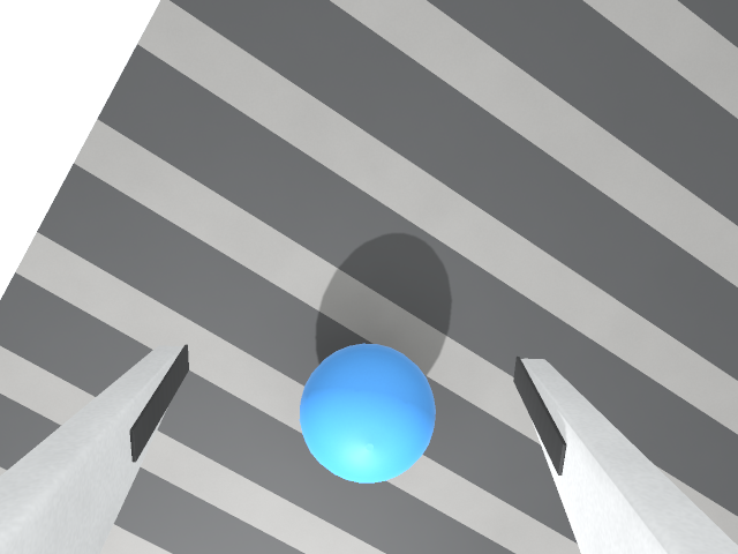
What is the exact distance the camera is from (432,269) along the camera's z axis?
28.2 cm

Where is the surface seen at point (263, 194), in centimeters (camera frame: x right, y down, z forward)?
(-4.5, -3.5, 27.1)

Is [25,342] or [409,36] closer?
[409,36]

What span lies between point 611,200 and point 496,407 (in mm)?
108

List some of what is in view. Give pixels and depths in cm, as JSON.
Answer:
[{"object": "ball", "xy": [367, 413], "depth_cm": 24.0}]

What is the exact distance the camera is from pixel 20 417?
0.966 ft

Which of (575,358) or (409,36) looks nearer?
(409,36)

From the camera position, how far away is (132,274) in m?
0.278

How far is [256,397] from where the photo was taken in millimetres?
296

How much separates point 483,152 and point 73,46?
0.561 ft

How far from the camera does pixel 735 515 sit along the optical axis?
0.321 meters

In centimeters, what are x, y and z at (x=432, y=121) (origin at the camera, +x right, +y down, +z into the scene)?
(2.7, -6.4, 26.6)

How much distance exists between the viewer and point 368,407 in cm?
24.1

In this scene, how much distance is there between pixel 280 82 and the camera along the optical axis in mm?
260

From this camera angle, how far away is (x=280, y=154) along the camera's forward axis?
26.7 cm

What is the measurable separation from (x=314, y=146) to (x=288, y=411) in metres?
0.122

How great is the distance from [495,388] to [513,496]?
5.9 cm
